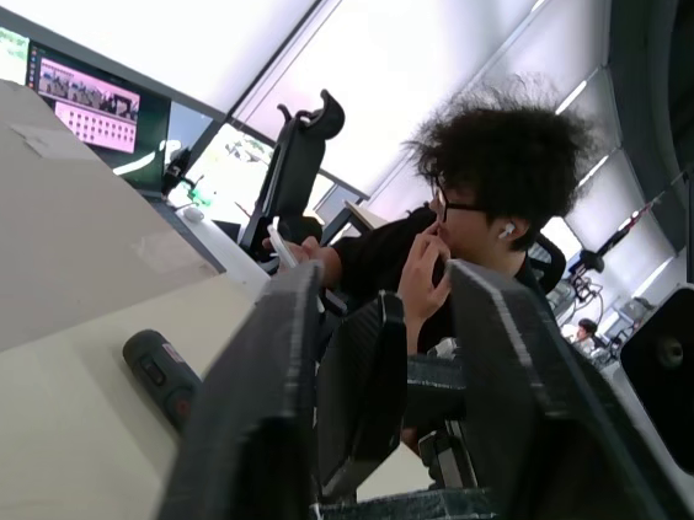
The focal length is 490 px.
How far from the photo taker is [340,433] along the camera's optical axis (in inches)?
4.24

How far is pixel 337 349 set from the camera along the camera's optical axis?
0.111 m

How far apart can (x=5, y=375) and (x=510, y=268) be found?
72.2 centimetres

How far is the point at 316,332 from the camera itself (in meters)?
0.073

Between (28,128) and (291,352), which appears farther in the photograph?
(28,128)

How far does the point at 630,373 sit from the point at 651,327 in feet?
0.051

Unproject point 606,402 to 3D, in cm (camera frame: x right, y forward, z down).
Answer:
(3.4, 6.4, 1.9)

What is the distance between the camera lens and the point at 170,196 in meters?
1.077

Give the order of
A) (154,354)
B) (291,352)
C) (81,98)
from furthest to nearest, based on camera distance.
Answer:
(81,98)
(154,354)
(291,352)

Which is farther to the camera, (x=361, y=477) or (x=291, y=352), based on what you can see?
(x=361, y=477)

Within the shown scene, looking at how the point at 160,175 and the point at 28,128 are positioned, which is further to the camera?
the point at 160,175

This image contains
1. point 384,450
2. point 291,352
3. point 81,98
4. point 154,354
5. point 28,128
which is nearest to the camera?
point 291,352

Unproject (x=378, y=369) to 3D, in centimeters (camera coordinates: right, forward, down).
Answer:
(0.6, 9.3, 2.1)

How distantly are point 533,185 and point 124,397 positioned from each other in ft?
2.105

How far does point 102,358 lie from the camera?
0.367 m

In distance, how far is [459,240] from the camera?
80.8 centimetres

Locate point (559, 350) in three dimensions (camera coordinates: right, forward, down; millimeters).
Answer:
(30, 68, 13)

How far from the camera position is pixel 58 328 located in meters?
0.361

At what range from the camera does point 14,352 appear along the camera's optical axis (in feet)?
1.043

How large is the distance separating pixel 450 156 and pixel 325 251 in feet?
1.051

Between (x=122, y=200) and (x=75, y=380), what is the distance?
32.3 cm

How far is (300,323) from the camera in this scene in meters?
0.071

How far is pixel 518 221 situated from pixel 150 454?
0.644 m
